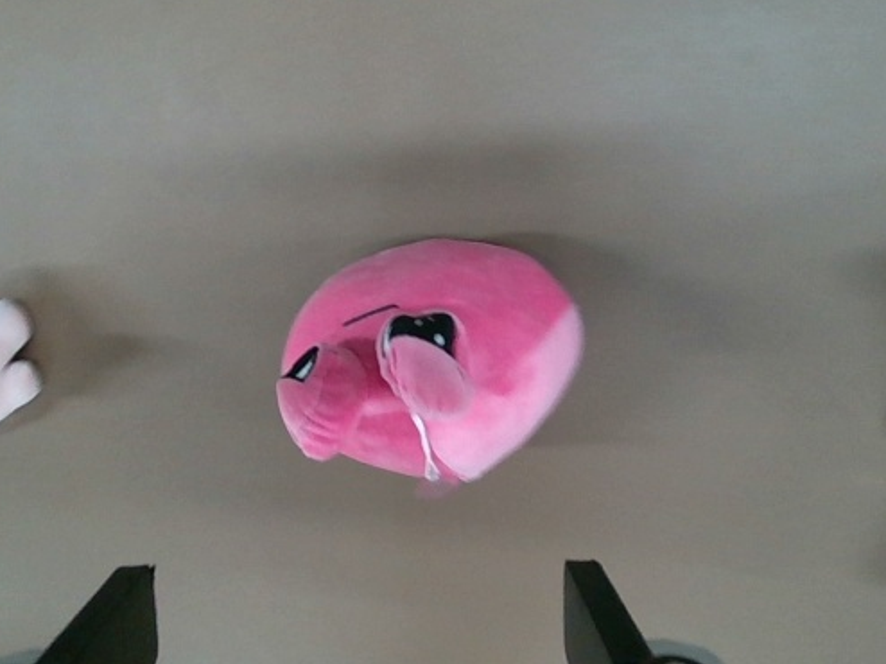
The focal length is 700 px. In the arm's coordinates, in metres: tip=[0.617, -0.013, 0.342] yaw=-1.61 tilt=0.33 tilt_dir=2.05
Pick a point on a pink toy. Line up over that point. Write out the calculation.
Pink toy: at (427, 359)
Where the gripper would land: (497, 329)
Error right in the picture ≈ -0.023 m
Error up in the picture ≈ -0.001 m
Picture right, in the arm's axes = (cos(yaw), sin(yaw)) = (cos(-1.61), sin(-1.61)) = (-0.039, -0.999)
Picture up, in the arm's axes = (-sin(yaw), cos(yaw)) = (0.999, -0.039)
Move = error right × picture right + error up × picture up = -0.023 × (-0.039, -0.999) + (-0.001) × (0.999, -0.039) = (0.000, 0.023) m
Goal = tip + move = (0.617, -0.013) + (0.000, 0.023) = (0.617, 0.010) m
Length of the move = √(0.000² + 0.023²) = 0.023 m
Lined up before the move (within 0.02 m)? 0.023 ≥ 0.02, so no
